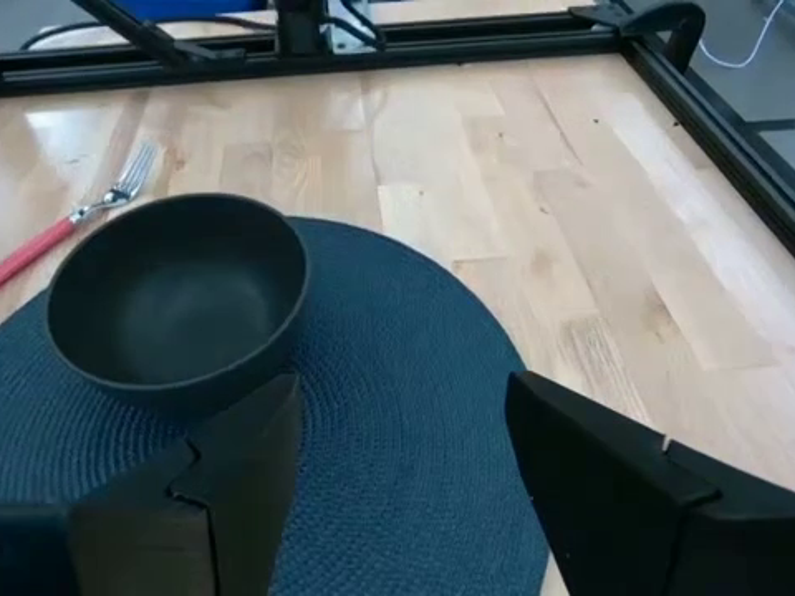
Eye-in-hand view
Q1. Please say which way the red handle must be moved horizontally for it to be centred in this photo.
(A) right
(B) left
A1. A

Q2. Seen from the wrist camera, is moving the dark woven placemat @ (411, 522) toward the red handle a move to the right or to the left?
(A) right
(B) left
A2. B

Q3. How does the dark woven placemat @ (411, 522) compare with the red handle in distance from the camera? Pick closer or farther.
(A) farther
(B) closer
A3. B

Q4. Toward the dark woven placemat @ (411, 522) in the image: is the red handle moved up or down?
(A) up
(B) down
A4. B

